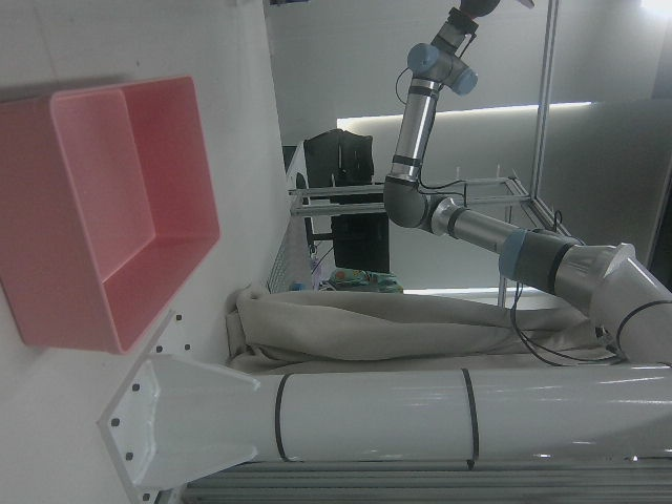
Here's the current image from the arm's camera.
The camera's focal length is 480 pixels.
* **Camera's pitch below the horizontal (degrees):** 5°
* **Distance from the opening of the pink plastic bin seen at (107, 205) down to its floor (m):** 0.098m
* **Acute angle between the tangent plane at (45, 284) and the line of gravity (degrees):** 3°
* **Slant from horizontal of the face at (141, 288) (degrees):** 88°
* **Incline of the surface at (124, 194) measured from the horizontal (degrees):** 1°
